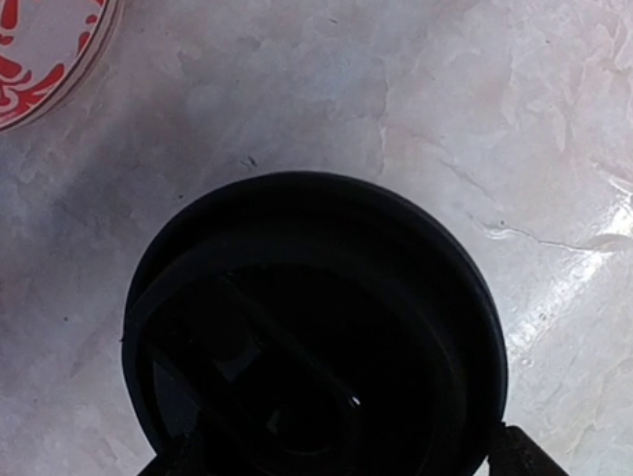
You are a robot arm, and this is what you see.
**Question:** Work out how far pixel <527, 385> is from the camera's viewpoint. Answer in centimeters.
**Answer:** 21.1 cm

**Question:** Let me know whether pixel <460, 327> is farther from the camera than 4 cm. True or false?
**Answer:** True

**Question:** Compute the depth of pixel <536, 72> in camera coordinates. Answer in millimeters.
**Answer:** 201 mm

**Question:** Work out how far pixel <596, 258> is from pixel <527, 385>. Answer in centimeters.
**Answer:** 6.9 cm

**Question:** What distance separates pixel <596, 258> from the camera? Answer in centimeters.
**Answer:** 20.5 cm

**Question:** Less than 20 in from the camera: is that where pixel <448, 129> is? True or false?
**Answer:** True

